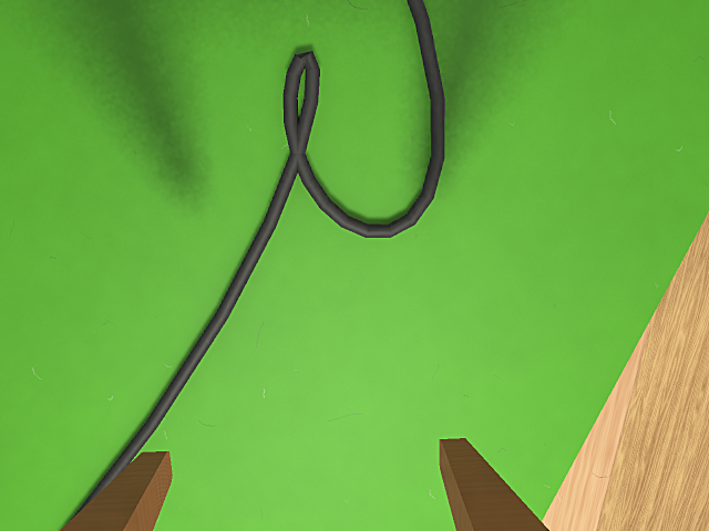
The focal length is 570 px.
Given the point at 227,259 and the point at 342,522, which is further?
the point at 342,522

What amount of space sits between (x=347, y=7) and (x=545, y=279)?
12.8 cm

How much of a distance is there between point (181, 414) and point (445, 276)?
123 millimetres

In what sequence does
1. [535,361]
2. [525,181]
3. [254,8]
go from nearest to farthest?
[254,8] < [525,181] < [535,361]

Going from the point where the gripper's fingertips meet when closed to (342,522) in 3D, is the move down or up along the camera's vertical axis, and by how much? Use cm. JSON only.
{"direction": "down", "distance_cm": 6.7}

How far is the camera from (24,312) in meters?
0.223

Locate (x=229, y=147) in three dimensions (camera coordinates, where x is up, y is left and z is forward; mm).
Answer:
(43, 46, 211)

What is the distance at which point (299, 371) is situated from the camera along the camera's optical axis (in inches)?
9.28

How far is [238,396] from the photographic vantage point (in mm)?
237

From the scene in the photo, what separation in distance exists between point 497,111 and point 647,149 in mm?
61

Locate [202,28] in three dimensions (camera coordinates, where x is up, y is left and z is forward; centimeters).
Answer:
(8.3, 5.3, 20.0)

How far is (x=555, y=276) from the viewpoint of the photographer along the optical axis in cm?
23.1

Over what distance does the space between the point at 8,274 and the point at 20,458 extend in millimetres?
80

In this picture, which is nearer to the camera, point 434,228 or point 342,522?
point 434,228

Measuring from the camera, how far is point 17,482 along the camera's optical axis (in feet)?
0.795

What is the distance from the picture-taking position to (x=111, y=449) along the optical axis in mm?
241

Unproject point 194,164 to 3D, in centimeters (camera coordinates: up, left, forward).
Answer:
(3.7, 5.9, 21.2)

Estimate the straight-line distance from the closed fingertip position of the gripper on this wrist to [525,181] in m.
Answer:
0.135

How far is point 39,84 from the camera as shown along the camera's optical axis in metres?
0.202

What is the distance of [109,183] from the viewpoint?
212 mm

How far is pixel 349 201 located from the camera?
21.9 centimetres

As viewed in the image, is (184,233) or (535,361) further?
(535,361)

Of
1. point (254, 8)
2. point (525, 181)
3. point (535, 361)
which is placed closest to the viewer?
point (254, 8)

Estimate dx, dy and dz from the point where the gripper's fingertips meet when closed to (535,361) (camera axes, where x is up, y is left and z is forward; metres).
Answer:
(0.008, -0.088, 0.096)

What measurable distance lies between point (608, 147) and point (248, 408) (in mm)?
176

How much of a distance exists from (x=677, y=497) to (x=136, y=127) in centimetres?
123.5

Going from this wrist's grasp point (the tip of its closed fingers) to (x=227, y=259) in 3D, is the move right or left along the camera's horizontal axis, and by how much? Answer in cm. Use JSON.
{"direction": "left", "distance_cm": 3.7}
